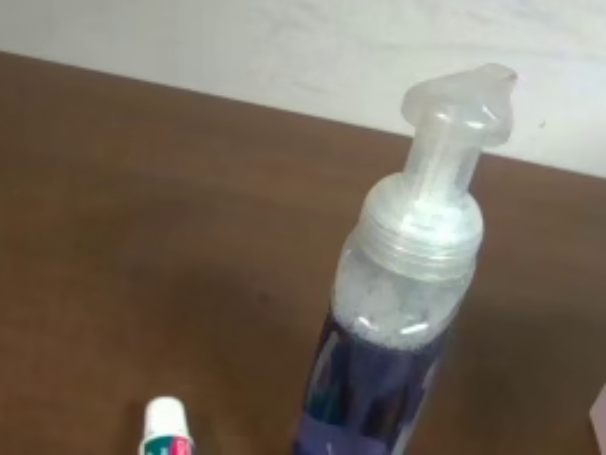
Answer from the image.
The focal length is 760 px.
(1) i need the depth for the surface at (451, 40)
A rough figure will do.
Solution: 59 cm
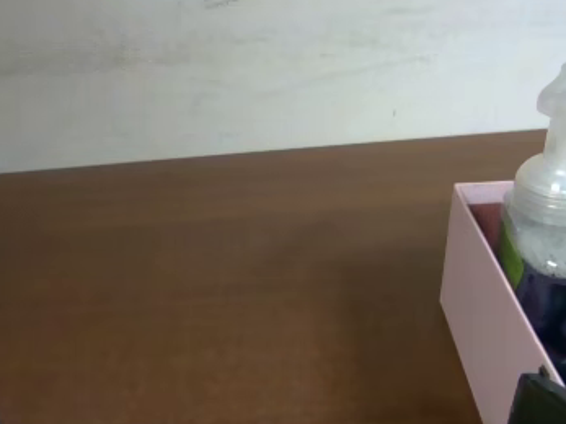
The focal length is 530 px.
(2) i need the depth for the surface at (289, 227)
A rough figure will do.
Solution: 48 cm
